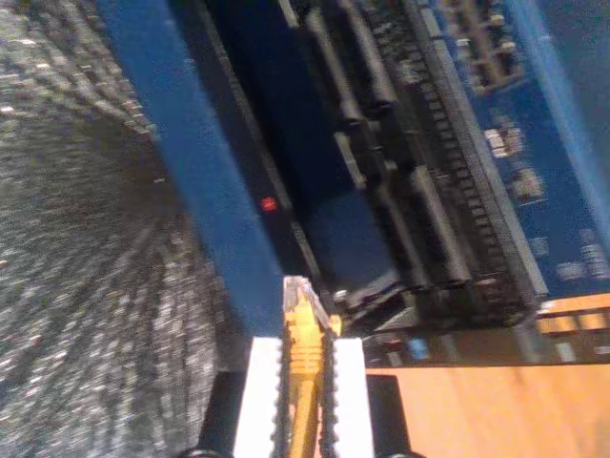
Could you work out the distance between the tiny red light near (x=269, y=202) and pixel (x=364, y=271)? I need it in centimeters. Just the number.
12.0

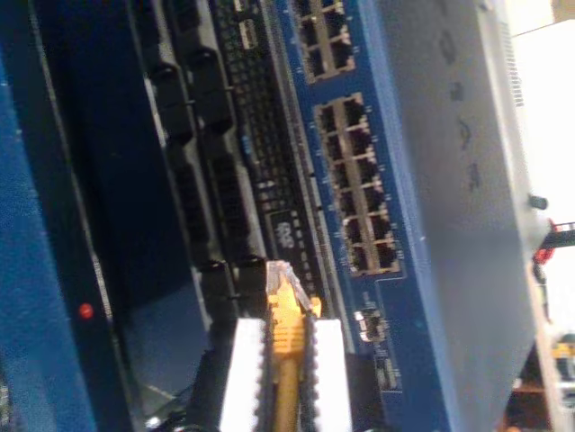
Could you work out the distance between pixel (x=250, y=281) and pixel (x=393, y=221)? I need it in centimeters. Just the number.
8.8

